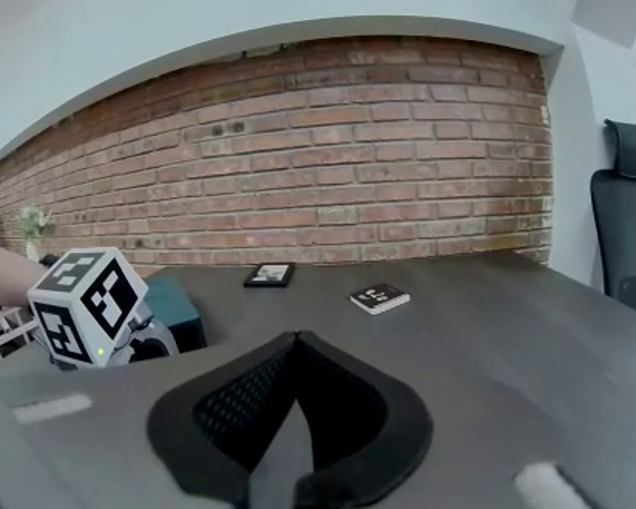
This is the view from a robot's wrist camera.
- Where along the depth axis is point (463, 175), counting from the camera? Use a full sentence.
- Looking through the camera, point (463, 175) is about 61.7cm away.
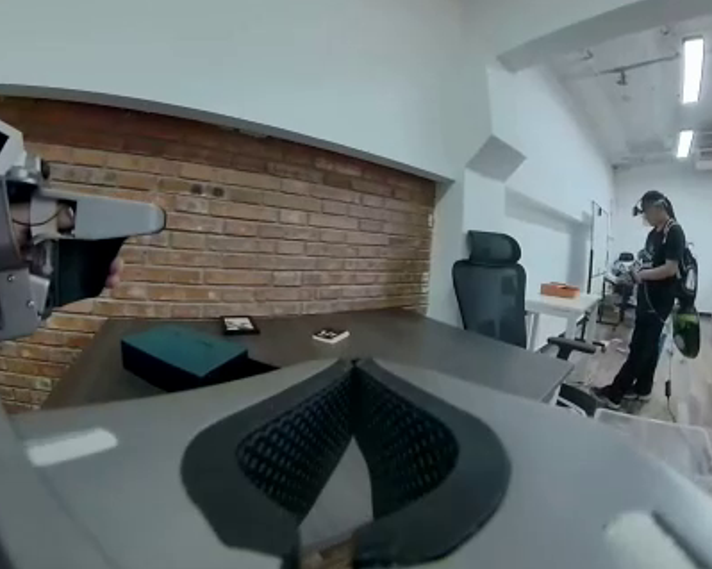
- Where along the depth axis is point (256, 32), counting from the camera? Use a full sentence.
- Looking through the camera, point (256, 32) is about 62.1cm away.
